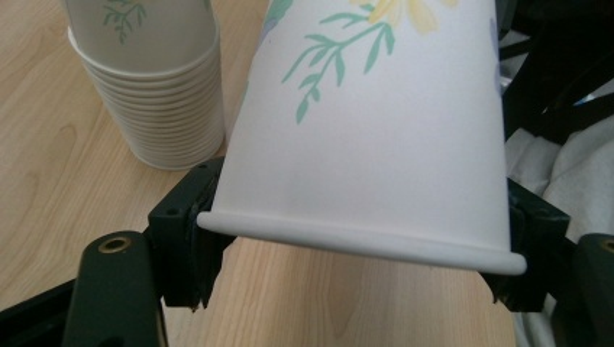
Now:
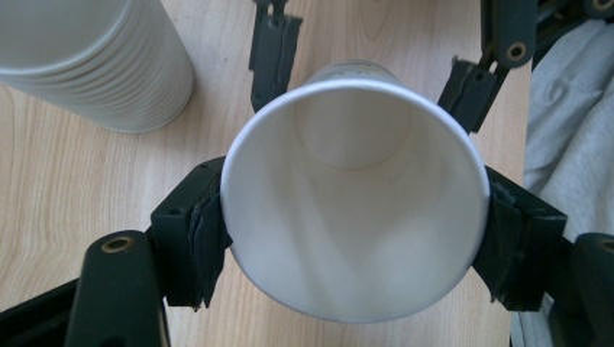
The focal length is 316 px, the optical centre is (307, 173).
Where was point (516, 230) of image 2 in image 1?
on the gripper
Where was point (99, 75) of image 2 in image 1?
[177, 94]
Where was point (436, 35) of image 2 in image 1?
hidden
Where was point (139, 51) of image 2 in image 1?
[205, 87]
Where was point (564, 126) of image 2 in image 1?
hidden
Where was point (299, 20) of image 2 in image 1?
moved
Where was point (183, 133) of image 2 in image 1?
hidden
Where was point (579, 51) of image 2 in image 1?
[524, 151]
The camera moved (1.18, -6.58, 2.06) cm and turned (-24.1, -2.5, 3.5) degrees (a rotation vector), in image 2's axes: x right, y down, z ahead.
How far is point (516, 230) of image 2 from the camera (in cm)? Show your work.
Match in image 1: it moves with the camera, so can't triangulate
Depth ≈ 7.0 cm
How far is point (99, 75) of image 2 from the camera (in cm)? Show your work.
Match in image 1: (177, 94)
Lens distortion: small
Corrected for the turn = (177, 94) rotated by (24.1, 2.5, -3.5) degrees = (156, -61)
Parallax in y = -61 - 75 = -136 px
Pixels from centre = -61 - 173 = -234 px
Depth = (focal length × move down - pixels from centre × move ahead) / parallax = (316 × (-6.58) - (-234) × 2.06) / (-136) = (-2079.28 - (-482.04)) / (-136) = -1597.24 / (-136) = 11.7 cm
